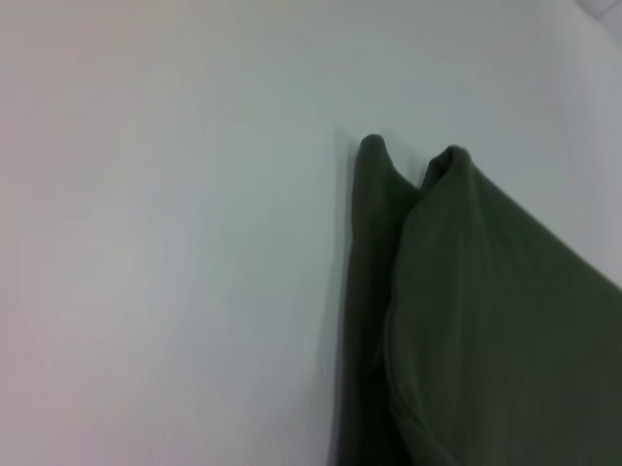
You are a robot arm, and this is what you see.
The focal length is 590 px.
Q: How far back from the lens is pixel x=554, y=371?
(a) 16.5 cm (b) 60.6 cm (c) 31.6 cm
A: c
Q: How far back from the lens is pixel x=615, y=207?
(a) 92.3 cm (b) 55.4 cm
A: b
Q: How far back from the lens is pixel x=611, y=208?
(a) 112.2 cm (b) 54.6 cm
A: b
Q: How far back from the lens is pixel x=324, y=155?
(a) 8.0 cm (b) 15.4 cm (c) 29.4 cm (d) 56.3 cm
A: c
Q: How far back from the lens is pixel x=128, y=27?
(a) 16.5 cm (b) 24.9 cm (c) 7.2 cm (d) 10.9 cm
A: b
